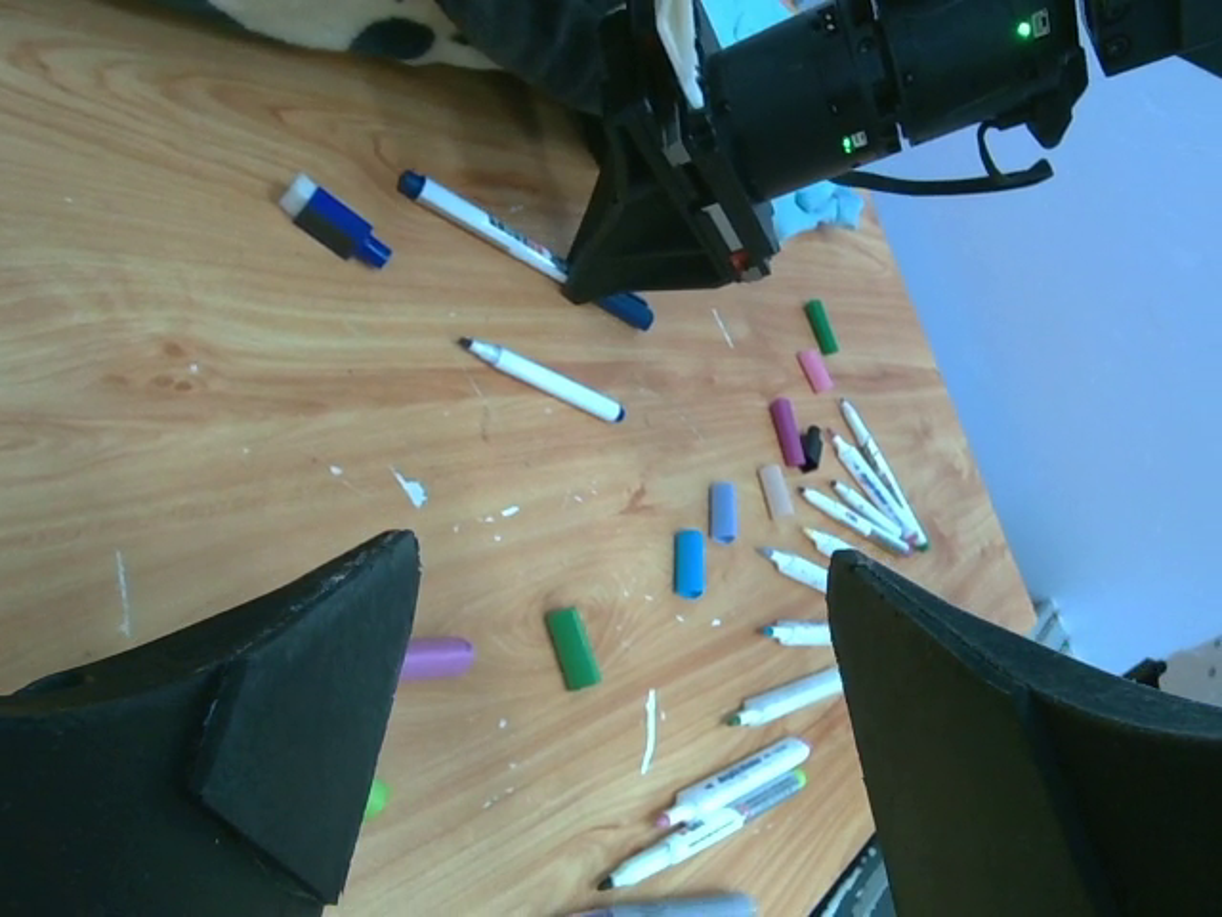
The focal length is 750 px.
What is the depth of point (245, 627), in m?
0.094
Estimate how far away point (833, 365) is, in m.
0.557
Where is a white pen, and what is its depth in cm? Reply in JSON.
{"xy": [493, 354], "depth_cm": 30.3}
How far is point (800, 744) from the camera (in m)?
0.357
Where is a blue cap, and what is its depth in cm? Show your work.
Pixel: (690, 539)
Edge pixels: (689, 530), (689, 598)
Span in the image = 598 - 530 = 68 px
Actual span: about 3.2 cm
Depth = focal length * actual span / span in the image = 750 * 3.2 / 68 = 35.3 cm
